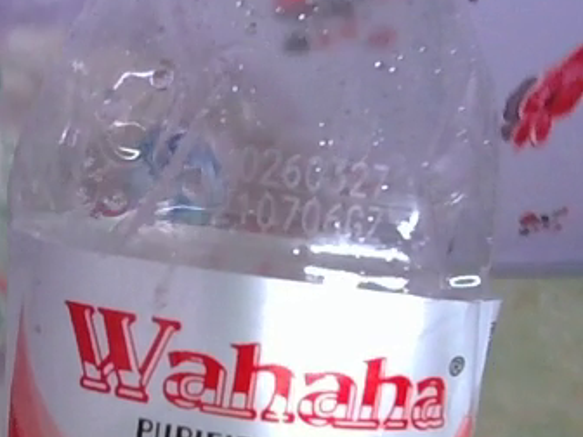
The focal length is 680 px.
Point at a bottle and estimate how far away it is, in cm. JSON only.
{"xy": [302, 432], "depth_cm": 6.5}
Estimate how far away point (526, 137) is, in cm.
70.6
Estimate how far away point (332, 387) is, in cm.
6.5
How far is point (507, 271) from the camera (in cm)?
83.8
